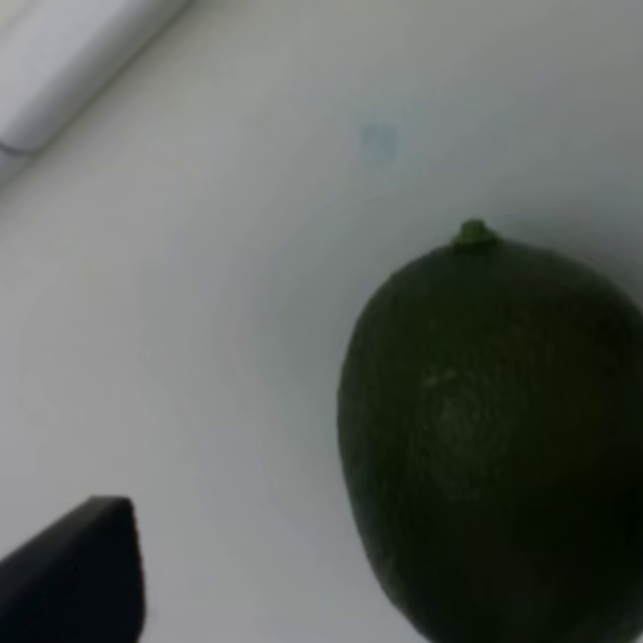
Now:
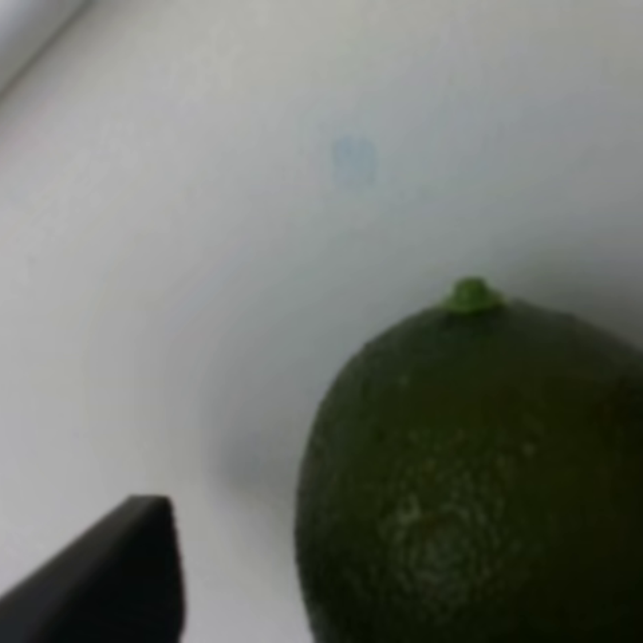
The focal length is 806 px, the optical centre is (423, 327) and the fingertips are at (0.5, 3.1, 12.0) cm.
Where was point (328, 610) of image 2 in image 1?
[366, 467]
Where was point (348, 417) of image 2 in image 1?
[382, 322]
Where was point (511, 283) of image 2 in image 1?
[504, 228]
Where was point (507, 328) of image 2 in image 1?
[502, 253]
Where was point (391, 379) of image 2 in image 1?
[415, 293]
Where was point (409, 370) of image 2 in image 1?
[429, 285]
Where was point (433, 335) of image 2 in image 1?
[446, 260]
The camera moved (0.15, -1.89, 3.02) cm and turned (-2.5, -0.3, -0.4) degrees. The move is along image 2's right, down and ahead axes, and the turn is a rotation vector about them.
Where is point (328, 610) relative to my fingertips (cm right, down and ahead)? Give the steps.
Match in image 1: (366, 467)
Lens distortion: small
Without the rotation = (366, 467) rotated by (2.5, 0.3, 0.4) degrees = (370, 431)
Shift in y = 431 - 610 = -179 px
Pixels from centre = 431 - 327 = 104 px
Depth = (focal length × move down - pixels from centre × move ahead) / shift = (806 × (-1.89) - 104 × 3.02) / (-179) = (-1523.34 - 314.08) / (-179) = -1837.42 / (-179) = 10.3 cm
Right of the camera = (x - centre x) × depth / focal length = (328 - 423) × 10.3 / 806 = -1.2 cm
Down from the camera = (y - centre y) × depth / focal length = (610 - 327) × 10.3 / 806 = 3.6 cm
From the fingertips = (right, down, depth) - fingertips = (-1.2, 3.6, 10.3) - (0.5, 3.1, 12.0) = (-1.7, 0.5, -1.7) cm
Between the fingers? yes
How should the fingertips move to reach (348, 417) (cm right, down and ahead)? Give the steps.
Match in image 1: (382, 322)
Lens distortion: small
Without the rotation = (382, 322) rotated by (2.5, 0.3, 0.4) degrees = (386, 287)
Shift in y = 287 - 417 = -130 px
Pixels from centre = 287 - 327 = -40 px
Depth = (focal length × move down - pixels from centre × move ahead) / shift = (806 × (-1.89) - (-40) × 3.02) / (-130) = (-1523.34 - (-120.8)) / (-130) = -1402.54 / (-130) = 10.8 cm
Right of the camera = (x - centre x) × depth / focal length = (348 - 423) × 10.8 / 806 = -1.0 cm
Down from the camera = (y - centre y) × depth / focal length = (417 - 327) × 10.8 / 806 = 1.2 cm
From the fingertips = (right, down, depth) - fingertips = (-1.0, 1.2, 10.8) - (0.5, 3.1, 12.0) = (-1.5, -1.9, -1.2) cm
Between the fingers? no
